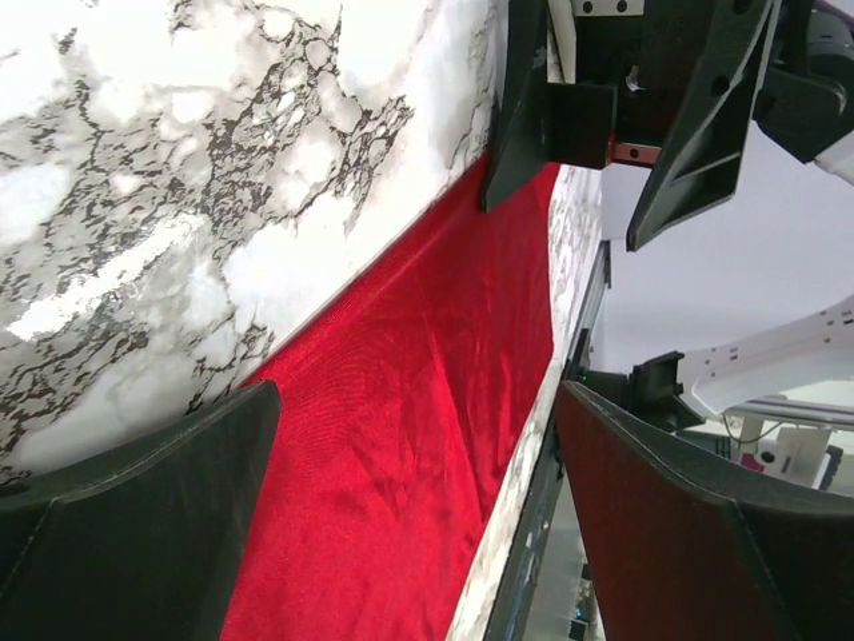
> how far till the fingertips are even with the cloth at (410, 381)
2in
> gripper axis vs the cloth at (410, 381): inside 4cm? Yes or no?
no
